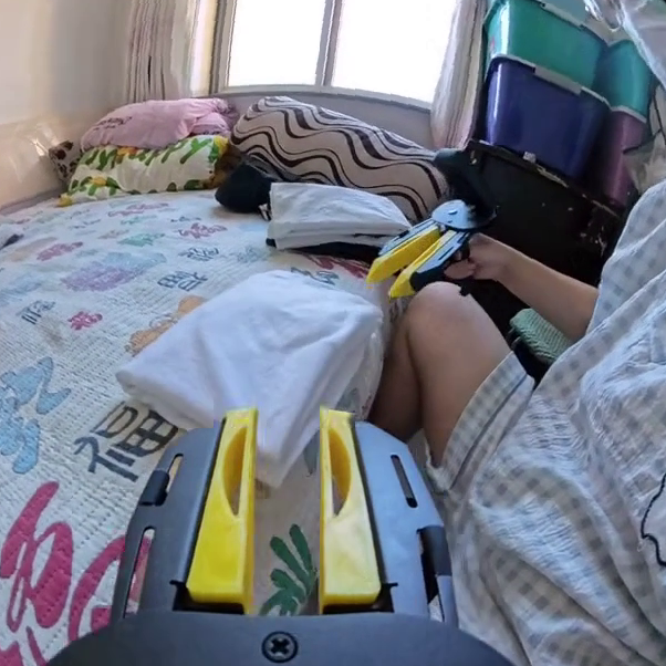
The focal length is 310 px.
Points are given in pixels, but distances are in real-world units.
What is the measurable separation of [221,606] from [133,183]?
1829mm

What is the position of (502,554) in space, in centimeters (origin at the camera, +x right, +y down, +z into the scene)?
(17.3, 19.7, 22.5)

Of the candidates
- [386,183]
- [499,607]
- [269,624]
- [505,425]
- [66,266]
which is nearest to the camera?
[269,624]

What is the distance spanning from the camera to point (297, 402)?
0.835ft

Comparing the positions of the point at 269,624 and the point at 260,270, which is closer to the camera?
the point at 269,624

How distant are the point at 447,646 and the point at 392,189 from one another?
4.045 ft

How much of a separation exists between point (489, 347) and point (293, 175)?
3.722 feet

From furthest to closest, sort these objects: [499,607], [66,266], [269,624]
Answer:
[66,266] → [499,607] → [269,624]

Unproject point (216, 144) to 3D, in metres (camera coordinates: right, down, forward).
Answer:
(-0.542, -0.986, 1.388)

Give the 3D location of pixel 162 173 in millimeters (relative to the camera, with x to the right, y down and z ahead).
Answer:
(-808, -849, 1337)

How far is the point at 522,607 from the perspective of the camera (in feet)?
0.56

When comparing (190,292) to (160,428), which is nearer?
(160,428)

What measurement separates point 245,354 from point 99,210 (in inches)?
48.16

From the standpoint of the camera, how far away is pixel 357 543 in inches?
2.49

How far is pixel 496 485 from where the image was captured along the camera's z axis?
0.29 meters

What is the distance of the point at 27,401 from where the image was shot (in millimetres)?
239

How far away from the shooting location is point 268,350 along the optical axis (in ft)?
0.99

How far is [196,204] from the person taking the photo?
1014 millimetres

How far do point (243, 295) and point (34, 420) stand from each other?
281 millimetres

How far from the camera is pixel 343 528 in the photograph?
0.07m

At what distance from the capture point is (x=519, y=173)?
0.92m

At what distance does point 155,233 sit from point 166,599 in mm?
847

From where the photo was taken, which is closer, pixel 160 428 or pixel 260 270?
pixel 160 428
